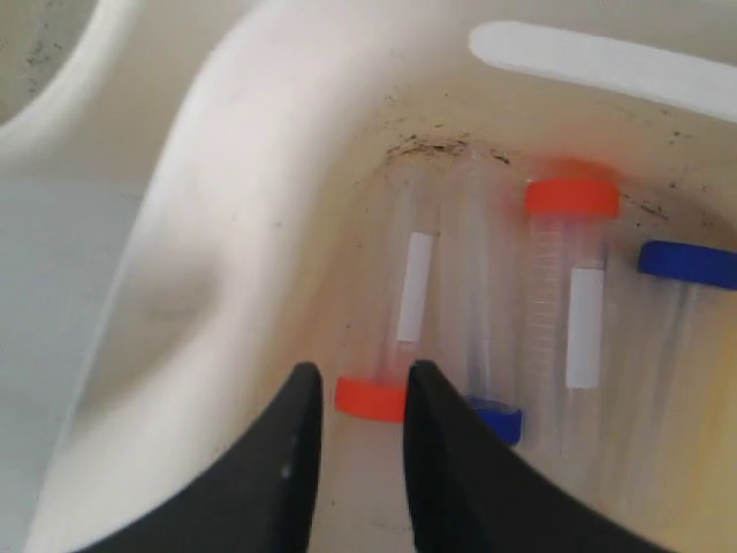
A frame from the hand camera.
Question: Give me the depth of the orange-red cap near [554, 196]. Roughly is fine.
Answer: I'd estimate 0.23 m.

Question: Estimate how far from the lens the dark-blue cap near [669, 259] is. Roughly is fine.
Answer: Its depth is about 0.21 m.

